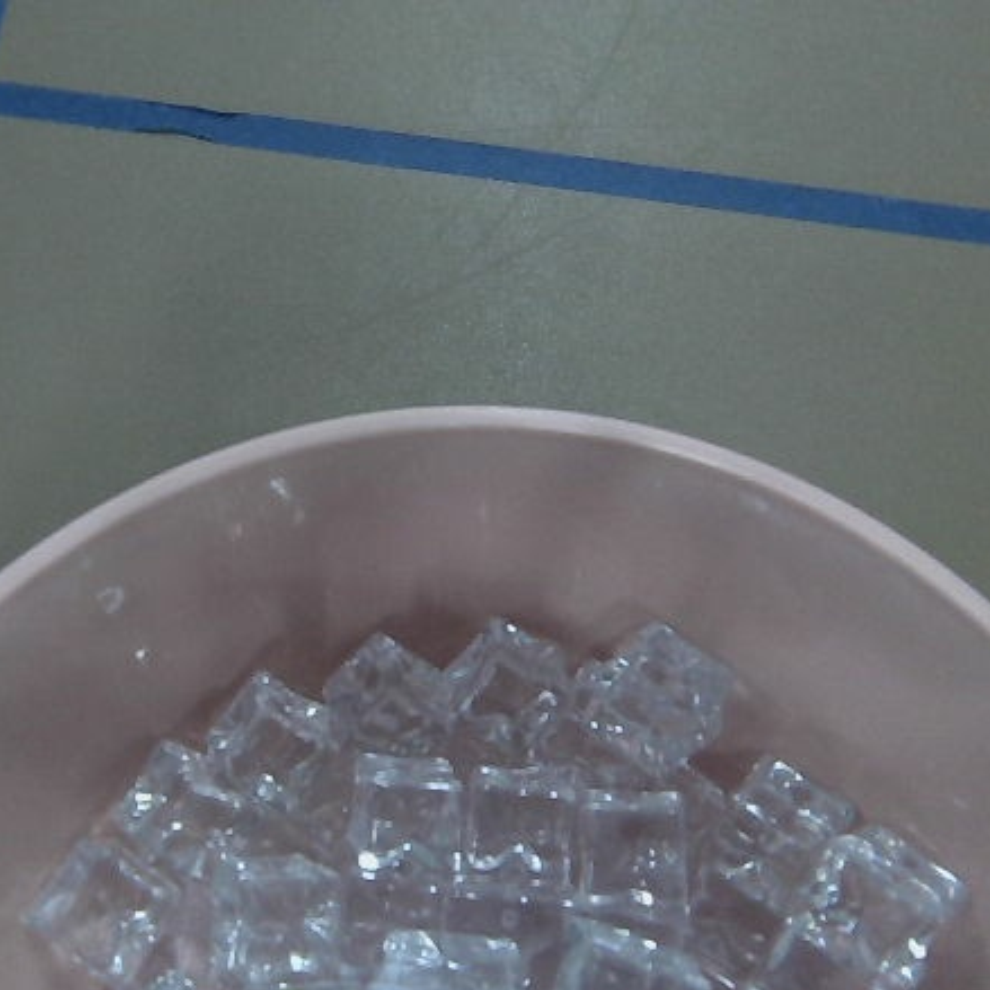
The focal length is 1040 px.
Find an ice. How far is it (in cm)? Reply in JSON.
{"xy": [100, 912], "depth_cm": 19.0}
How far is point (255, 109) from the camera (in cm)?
27.3
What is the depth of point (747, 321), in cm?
26.2
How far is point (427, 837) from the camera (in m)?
0.19
